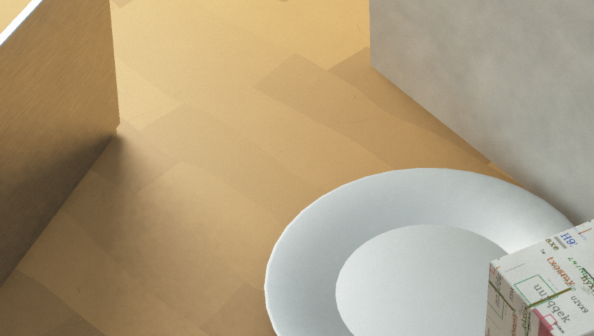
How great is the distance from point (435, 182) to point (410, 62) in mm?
137

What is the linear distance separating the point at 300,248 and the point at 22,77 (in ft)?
0.839

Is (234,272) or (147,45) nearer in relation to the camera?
(234,272)

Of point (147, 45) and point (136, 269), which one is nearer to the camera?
point (136, 269)

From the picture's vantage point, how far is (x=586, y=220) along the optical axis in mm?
1018

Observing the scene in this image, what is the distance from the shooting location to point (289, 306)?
97.0cm

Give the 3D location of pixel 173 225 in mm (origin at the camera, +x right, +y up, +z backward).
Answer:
(-104, -48, -1065)

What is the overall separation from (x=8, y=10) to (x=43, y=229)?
344 millimetres

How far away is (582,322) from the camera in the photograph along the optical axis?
0.688 metres

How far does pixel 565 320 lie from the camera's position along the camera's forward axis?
2.263 ft

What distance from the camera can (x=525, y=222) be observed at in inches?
40.44

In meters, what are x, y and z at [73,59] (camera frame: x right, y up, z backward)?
(-0.181, 0.088, -1.028)

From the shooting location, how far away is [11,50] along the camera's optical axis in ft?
3.038

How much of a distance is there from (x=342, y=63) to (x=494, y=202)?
24.7 centimetres

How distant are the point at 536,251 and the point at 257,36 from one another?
58.7 cm

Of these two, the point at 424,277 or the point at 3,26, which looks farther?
the point at 3,26

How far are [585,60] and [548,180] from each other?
0.138 metres

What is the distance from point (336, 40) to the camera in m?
1.248

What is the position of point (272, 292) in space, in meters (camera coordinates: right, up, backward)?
(-0.019, -0.096, -0.978)

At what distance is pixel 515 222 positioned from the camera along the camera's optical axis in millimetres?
1029

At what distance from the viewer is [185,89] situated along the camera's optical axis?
3.941ft
